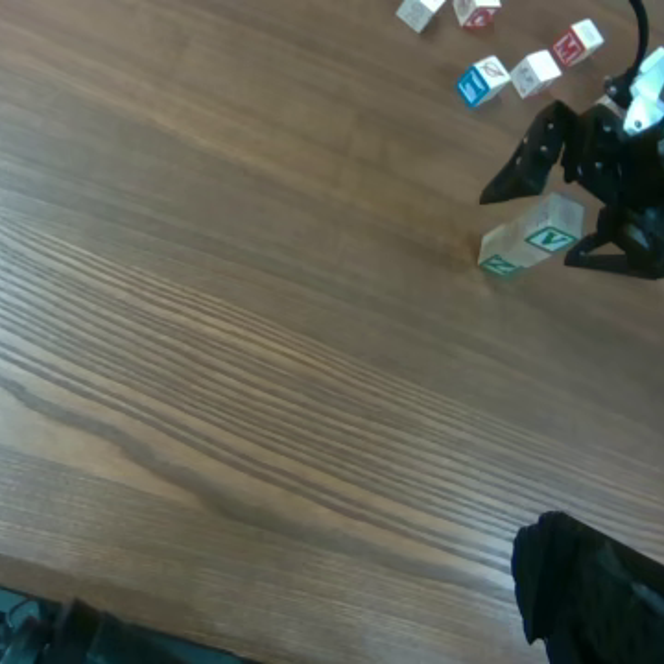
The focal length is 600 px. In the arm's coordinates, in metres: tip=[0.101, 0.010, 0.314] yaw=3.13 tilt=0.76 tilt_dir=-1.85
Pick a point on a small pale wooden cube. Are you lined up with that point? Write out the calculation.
Small pale wooden cube: pixel (545, 231)
Spot straight below the gripper: (123, 511)
Offset right in the image ≈ 0.301 m
Offset up in the image ≈ 0.208 m
Image right, in the arm's axes = (cos(yaw), sin(yaw)) = (cos(3.13), sin(3.13)) = (-1.000, 0.012)
Image up, in the arm's axes = (-sin(yaw), cos(yaw)) = (-0.012, -1.000)
Move = offset right × image right + offset up × image up = 0.301 × (-1.000, 0.012) + 0.208 × (-0.012, -1.000) = (-0.303, -0.204) m
Target = tip + move = (0.101, 0.010) + (-0.303, -0.204) = (-0.202, -0.194) m
Length of the move = √((-0.303)² + (-0.204)²) = 0.365 m
Lined up (within 0.02 m)? 0.365 ≥ 0.02, so no
